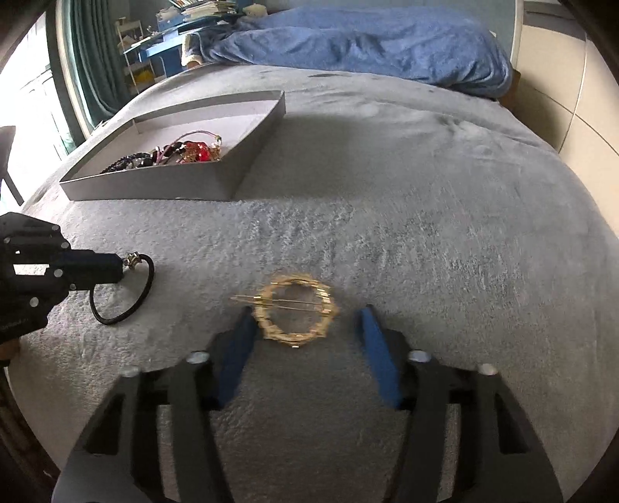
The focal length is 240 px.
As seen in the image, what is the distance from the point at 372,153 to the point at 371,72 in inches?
28.31

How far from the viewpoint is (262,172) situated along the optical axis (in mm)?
196

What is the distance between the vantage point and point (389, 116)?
291 mm

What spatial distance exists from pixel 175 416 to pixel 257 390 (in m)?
0.05

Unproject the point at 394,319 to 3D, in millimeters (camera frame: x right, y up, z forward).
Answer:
(45, -33, 112)

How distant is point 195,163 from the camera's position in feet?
0.48

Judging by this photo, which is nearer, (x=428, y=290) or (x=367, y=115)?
(x=428, y=290)

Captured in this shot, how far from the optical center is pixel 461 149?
23.4cm

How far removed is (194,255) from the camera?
0.14 meters

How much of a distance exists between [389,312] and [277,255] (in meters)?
0.07

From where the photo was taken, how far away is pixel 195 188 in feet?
0.54

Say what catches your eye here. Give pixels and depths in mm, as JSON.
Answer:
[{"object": "round gold brooch", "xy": [288, 341], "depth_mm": 105}]

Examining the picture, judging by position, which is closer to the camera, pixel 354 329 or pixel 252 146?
pixel 354 329

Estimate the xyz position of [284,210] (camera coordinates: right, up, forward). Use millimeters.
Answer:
(-16, 30, 164)

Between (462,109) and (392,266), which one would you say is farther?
(462,109)

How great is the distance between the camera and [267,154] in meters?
0.22

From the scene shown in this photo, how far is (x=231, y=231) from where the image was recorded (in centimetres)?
15.3

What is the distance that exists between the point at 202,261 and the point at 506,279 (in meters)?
0.20
